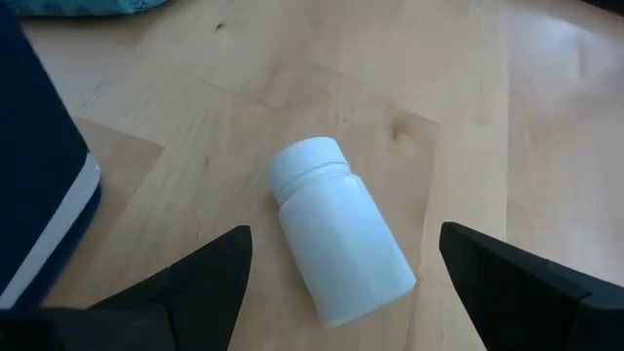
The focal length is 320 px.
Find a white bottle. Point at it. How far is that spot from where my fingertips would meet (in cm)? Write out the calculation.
Where the fingertips would meet: at (343, 234), depth ~ 11.0 cm
White bottle: at (340, 234), depth ~ 11.3 cm
Forward = object depth - fingertip depth = 11.3 - 11.0 = 0.3 cm
Right of the fingertips ~ -0.1 cm
Down from the fingertips ~ 0.1 cm
Distance = sqrt(forward**2 + right**2 + down**2) = sqrt(0.3**2 + (-0.1)**2 + 0.1**2) = 0.3 cm
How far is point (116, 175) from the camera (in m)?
0.140
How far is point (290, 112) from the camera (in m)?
0.169
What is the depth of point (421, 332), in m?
0.132
